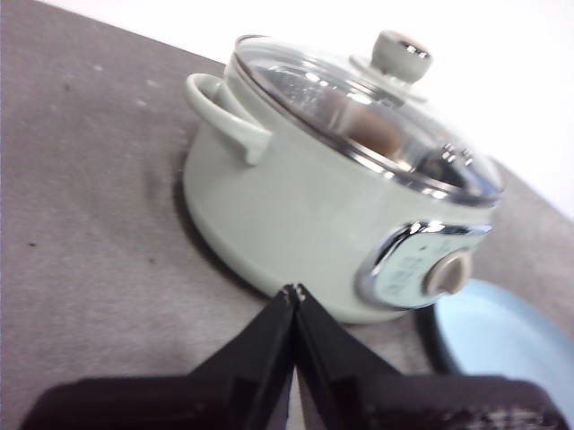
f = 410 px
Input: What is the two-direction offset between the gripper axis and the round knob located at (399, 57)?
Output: Move 0.08m to the right and 0.08m up.
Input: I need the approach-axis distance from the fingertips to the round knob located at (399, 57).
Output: Looks like 0.20m.
